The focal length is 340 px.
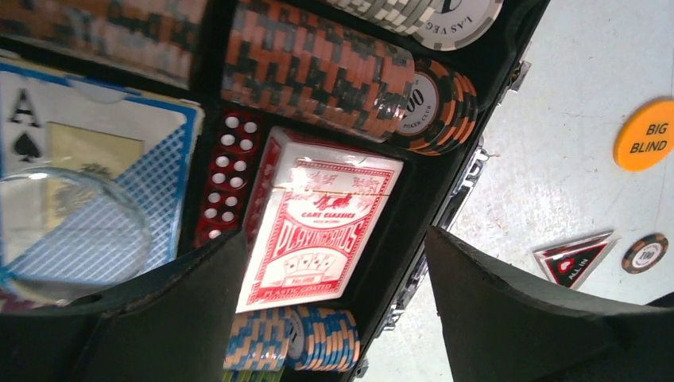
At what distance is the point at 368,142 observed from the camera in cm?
15.6

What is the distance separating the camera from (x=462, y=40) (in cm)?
13.5

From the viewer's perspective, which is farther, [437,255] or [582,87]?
[582,87]

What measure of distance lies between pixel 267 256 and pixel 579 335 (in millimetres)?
126

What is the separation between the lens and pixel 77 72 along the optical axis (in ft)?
0.39

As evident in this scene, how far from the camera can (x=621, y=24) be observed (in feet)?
0.60

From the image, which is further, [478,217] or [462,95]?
[478,217]

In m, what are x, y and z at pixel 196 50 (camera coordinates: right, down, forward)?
(-0.045, -0.044, 0.107)

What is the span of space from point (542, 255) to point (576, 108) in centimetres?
11.3

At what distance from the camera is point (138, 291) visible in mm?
78

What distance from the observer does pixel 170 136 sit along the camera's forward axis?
0.440 ft

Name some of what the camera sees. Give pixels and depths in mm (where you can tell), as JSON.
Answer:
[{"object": "clear round disc", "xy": [72, 231]}, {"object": "blue card deck", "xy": [95, 160], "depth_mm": 132}, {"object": "red card deck", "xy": [318, 227], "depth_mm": 163}]

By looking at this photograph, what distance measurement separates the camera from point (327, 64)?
0.12m

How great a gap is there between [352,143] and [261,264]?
6.9 cm

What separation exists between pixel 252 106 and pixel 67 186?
3.07 inches

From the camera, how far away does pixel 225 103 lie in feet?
0.44

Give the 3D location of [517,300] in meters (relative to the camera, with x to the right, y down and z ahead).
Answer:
(0.038, 0.023, 0.072)
